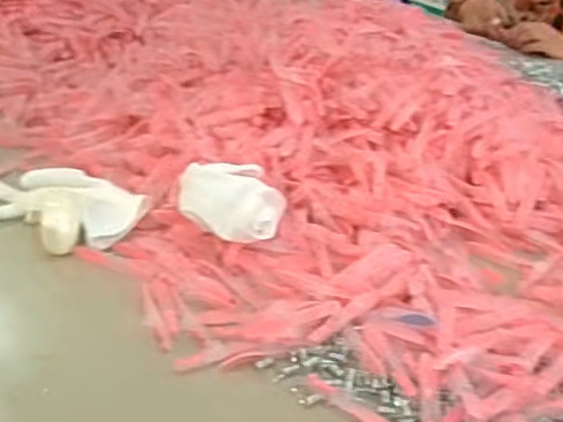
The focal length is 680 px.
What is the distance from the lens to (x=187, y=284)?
589 mm

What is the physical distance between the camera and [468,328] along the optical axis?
534 millimetres

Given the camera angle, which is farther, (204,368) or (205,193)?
(205,193)

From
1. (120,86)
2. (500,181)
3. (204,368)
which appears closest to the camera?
(204,368)

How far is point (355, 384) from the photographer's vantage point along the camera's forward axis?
0.510 metres

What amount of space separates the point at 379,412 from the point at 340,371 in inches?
1.78

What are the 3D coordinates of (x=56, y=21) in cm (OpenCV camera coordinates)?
(-32.6, -27.6, 99.4)

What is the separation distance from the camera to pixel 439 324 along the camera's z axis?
1.719 feet

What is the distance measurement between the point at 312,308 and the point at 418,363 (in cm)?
9.7

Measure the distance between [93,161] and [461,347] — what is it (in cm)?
43.4

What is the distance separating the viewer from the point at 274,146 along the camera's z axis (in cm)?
70.7

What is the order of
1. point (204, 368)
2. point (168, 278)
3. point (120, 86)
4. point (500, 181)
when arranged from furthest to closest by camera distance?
1. point (120, 86)
2. point (500, 181)
3. point (168, 278)
4. point (204, 368)

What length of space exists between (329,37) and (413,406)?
49.7 cm

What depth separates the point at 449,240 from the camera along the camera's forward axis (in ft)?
2.227

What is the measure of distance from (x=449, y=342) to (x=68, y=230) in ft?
1.147

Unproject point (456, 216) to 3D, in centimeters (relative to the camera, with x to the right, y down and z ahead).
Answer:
(18.5, 0.6, 70.9)

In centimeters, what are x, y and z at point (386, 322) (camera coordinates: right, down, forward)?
(8.3, 8.9, 53.4)

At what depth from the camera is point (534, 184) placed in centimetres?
70.0

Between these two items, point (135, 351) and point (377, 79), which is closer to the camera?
point (135, 351)

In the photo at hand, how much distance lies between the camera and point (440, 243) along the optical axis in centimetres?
67.1

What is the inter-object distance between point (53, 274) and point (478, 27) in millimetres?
1056

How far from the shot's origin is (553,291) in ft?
1.981

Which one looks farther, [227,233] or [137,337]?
[227,233]
